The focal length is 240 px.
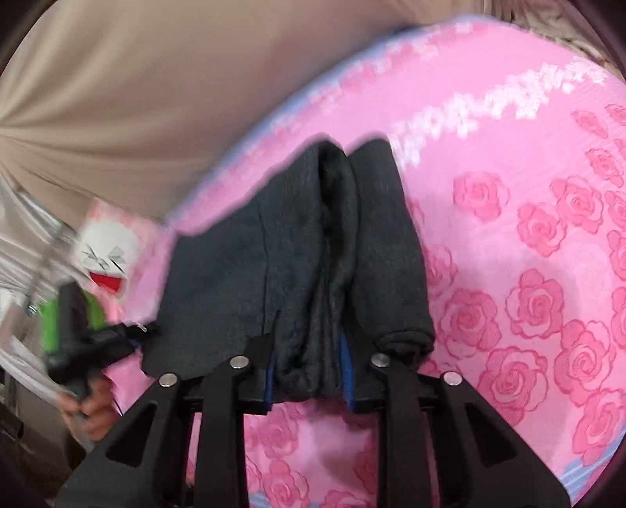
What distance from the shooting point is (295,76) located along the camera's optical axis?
416 mm

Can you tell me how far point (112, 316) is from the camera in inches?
26.29

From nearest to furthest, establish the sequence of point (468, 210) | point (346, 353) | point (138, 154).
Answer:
point (346, 353), point (468, 210), point (138, 154)

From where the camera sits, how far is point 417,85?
0.698 feet

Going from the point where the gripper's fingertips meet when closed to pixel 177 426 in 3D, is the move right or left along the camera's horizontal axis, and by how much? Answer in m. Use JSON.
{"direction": "left", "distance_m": 0.041}

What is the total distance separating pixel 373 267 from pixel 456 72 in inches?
10.51

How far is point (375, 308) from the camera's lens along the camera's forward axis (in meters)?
0.104

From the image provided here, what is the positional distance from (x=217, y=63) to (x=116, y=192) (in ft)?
1.931

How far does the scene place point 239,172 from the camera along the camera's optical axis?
1.443 ft

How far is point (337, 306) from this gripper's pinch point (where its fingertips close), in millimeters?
28

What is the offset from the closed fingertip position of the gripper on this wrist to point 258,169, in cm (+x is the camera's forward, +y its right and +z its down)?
(24.5, -8.9, -17.8)

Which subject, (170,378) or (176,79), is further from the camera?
(176,79)

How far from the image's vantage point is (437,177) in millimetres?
140

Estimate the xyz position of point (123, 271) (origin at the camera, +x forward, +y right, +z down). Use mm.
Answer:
(678, -686, 59)

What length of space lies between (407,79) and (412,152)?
0.168 m

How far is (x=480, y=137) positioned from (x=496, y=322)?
0.132 m

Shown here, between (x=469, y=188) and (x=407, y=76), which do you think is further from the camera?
(x=407, y=76)

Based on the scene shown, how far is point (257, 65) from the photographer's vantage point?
0.361 m

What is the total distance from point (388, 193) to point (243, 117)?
496 millimetres

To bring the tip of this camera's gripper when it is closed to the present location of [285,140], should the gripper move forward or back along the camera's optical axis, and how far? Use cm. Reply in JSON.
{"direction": "forward", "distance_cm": 24.1}

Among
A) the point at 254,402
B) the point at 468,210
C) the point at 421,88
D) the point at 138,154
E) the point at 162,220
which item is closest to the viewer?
the point at 254,402

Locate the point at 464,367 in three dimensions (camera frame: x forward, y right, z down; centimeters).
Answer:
(8.0, 6.6, 4.8)

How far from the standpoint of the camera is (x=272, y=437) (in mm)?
117

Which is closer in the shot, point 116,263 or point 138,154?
point 138,154

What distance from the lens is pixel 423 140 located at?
0.538 feet

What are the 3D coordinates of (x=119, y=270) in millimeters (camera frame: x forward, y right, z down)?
(669, -700, 57)

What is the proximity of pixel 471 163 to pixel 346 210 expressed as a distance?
0.305 ft
